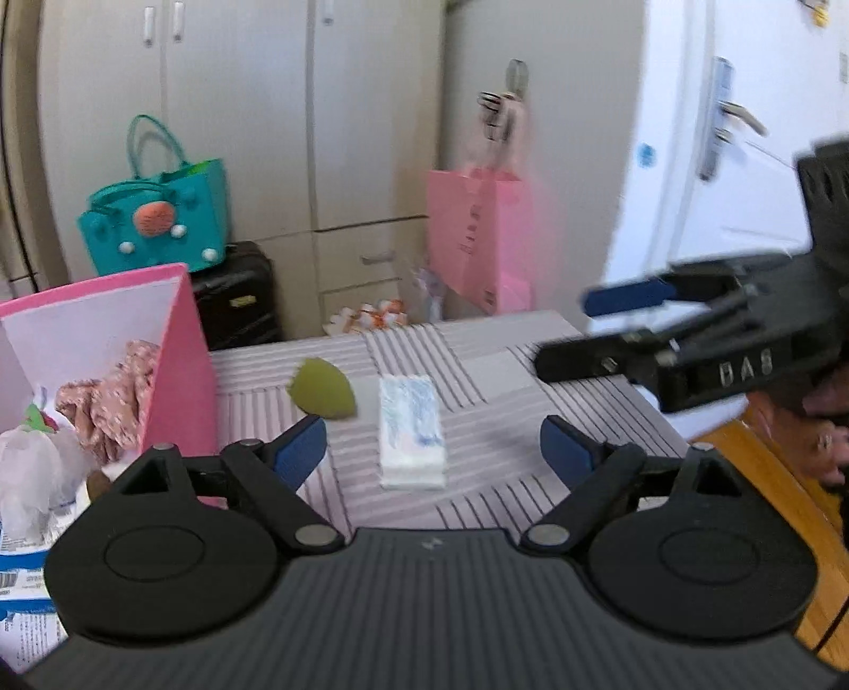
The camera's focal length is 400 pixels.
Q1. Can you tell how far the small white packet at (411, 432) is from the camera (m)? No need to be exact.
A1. 0.25

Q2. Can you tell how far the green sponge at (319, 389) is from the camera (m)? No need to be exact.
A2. 0.27

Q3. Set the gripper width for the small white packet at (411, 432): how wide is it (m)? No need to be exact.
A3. 0.04

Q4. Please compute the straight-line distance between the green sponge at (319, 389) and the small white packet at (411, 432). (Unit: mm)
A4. 73

